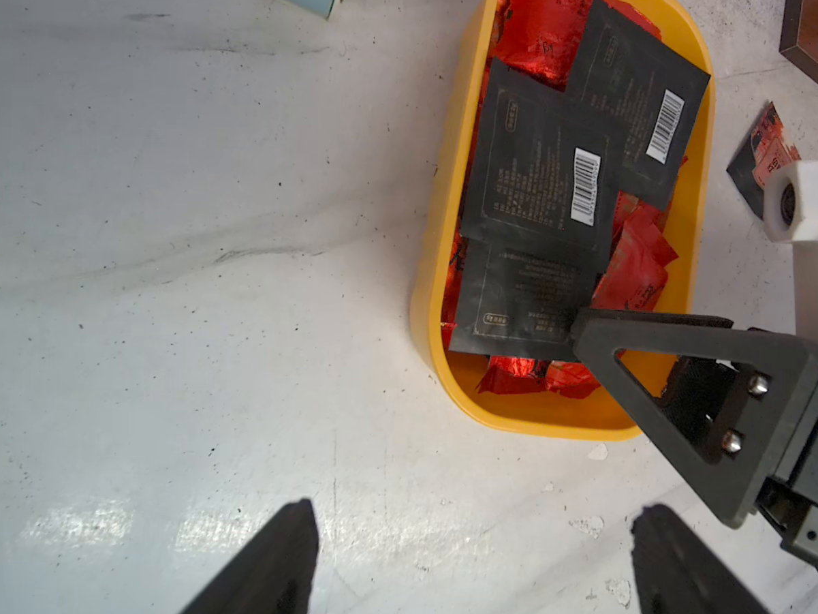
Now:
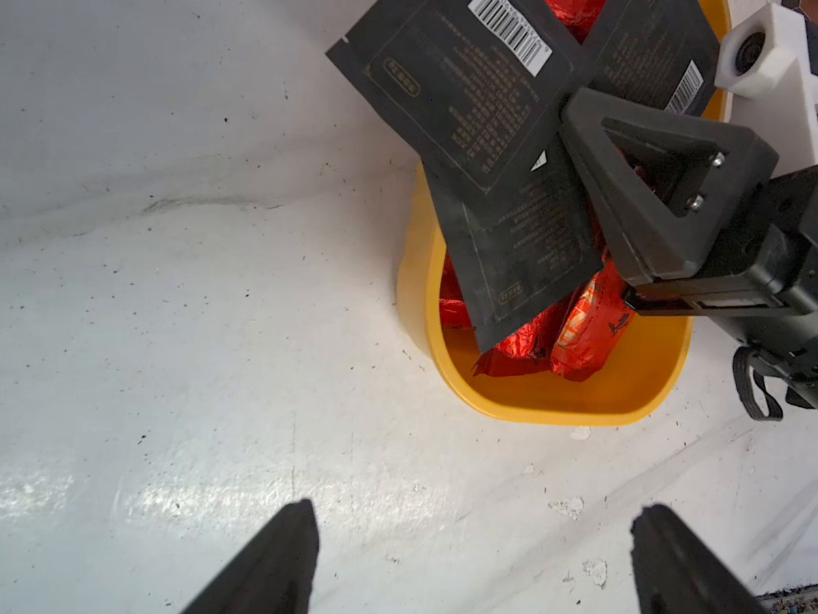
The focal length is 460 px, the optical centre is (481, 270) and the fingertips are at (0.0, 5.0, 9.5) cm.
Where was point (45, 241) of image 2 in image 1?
[141, 288]
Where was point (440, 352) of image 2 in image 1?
[443, 371]
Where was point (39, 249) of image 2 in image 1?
[137, 294]
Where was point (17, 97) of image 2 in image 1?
[124, 176]
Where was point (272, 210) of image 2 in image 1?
[317, 256]
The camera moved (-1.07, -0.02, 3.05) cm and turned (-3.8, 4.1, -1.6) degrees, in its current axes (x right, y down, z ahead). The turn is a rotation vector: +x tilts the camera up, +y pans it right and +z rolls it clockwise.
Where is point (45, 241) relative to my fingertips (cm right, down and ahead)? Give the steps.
Same point in image 1: (141, 288)
Lens distortion: small
Corrected for the turn = (141, 288) rotated by (3.8, -4.1, 1.6) degrees = (87, 247)
Parallax in x = 87 - 45 = 42 px
Pixels from centre = 87 - 481 = -394 px
Depth = (focal length × move right - pixels from centre × move ahead) / parallax = (460 × (-1.07) - (-394) × 3.05) / 42 = (-492.2 - (-1201.7)) / 42 = 709.5 / 42 = 16.9 cm
Right of the camera = (x - centre x) × depth / focal length = (45 - 481) × 16.9 / 460 = -16.0 cm
Down from the camera = (y - centre y) × depth / focal length = (241 - 270) × 16.9 / 460 = -1.1 cm
From the fingertips = (right, down, depth) - fingertips = (-16.0, -1.1, 16.9) - (0.0, 5.0, 9.5) = (-16.0, -6.1, 7.4) cm
Between the fingers? no
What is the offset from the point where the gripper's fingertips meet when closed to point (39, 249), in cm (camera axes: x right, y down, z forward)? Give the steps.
Same point in image 1: (137, 294)
Lens distortion: small
Corrected for the turn = (137, 294) rotated by (3.8, -4.1, 1.6) degrees = (83, 253)
Parallax in x = 83 - 39 = 44 px
Pixels from centre = 83 - 481 = -398 px
Depth = (focal length × move right - pixels from centre × move ahead) / parallax = (460 × (-1.07) - (-398) × 3.05) / 44 = (-492.2 - (-1213.9)) / 44 = 721.7 / 44 = 16.4 cm
Right of the camera = (x - centre x) × depth / focal length = (39 - 481) × 16.4 / 460 = -15.8 cm
Down from the camera = (y - centre y) × depth / focal length = (249 - 270) × 16.4 / 460 = -0.7 cm
From the fingertips = (right, down, depth) - fingertips = (-15.8, -0.7, 16.4) - (0.0, 5.0, 9.5) = (-15.8, -5.7, 6.9) cm
Between the fingers? no
